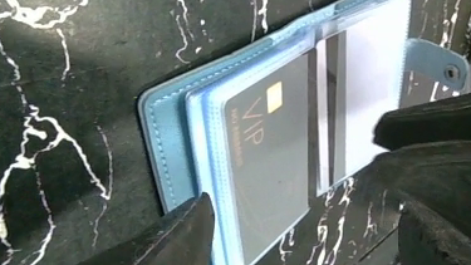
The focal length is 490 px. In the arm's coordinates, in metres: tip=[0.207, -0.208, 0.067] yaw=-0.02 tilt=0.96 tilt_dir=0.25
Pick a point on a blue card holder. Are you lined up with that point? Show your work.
Blue card holder: at (182, 112)
Where the gripper would land if it went straight down: (208, 157)
Offset right in the image ≈ -0.002 m
Offset up in the image ≈ 0.018 m
Image right, in the arm's axes = (cos(yaw), sin(yaw)) = (cos(-0.02), sin(-0.02)) = (1.000, -0.020)
Image up, in the arm's axes = (-sin(yaw), cos(yaw)) = (0.020, 1.000)
Move = offset right × image right + offset up × image up = -0.002 × (1.000, -0.020) + 0.018 × (0.020, 1.000) = (-0.002, 0.018) m
New position = tip + move = (0.207, -0.208) + (-0.002, 0.018) = (0.205, -0.190) m
Distance to move = √((-0.002)² + 0.018²) = 0.018 m
Lined up (within 0.02 m)? 0.018 < 0.02, so yes
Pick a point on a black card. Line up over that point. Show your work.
Black card: at (269, 127)
Where the gripper would land if it went straight down: (208, 157)
Offset right in the image ≈ 0.031 m
Offset up in the image ≈ -0.004 m
Image right, in the arm's axes = (cos(yaw), sin(yaw)) = (cos(-0.02), sin(-0.02)) = (1.000, -0.020)
Image up, in the arm's axes = (-sin(yaw), cos(yaw)) = (0.020, 1.000)
Move = offset right × image right + offset up × image up = 0.031 × (1.000, -0.020) + (-0.004) × (0.020, 1.000) = (0.031, -0.005) m
New position = tip + move = (0.207, -0.208) + (0.031, -0.005) = (0.238, -0.213) m
Distance to move = √(0.031² + (-0.005)²) = 0.031 m
Lined up before moving (within 0.02 m)? 0.031 ≥ 0.02, so no
